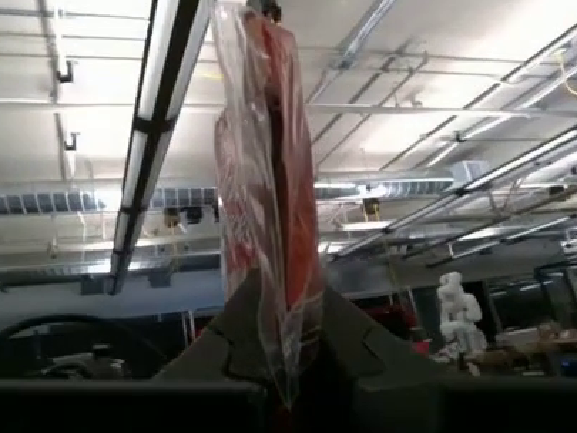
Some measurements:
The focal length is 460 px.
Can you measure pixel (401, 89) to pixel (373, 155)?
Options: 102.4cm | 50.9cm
102.4cm
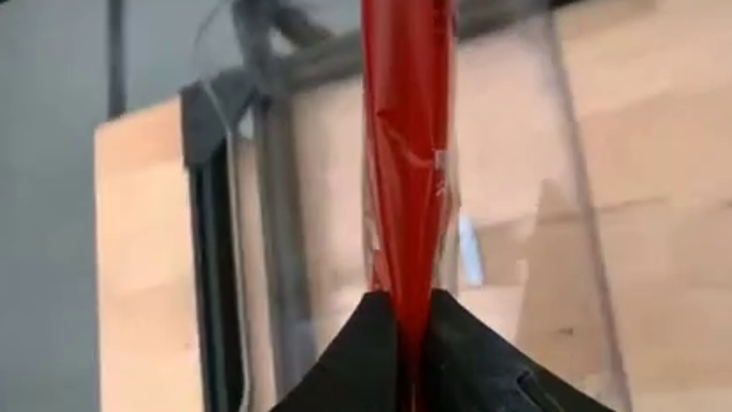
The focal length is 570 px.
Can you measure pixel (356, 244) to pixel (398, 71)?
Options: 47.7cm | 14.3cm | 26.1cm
26.1cm
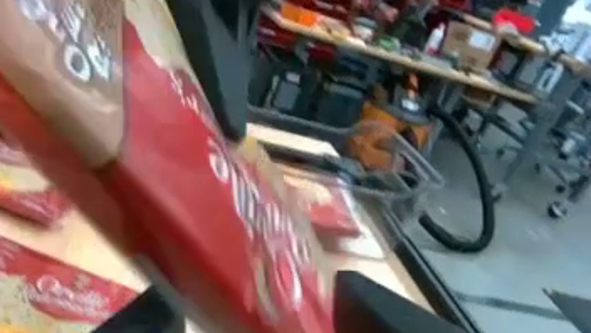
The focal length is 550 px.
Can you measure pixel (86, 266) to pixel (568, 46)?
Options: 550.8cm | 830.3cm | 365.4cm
365.4cm
